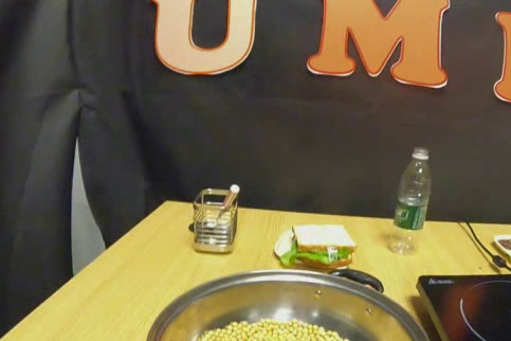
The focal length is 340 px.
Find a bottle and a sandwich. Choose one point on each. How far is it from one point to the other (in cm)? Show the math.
Bottle: at (415, 184), depth ~ 60.0 cm
Sandwich: at (321, 246), depth ~ 58.6 cm
Offset in the image plane ~ 22.5 cm
Depth offset = 60.0 - 58.6 = 1.4 cm
Distance = sqrt(offset in the image plane**2 + depth offset**2) = sqrt(22.5**2 + 1.4**2) = 22.5 cm
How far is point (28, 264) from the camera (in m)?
0.724
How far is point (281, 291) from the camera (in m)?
0.389
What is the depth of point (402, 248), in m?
0.636
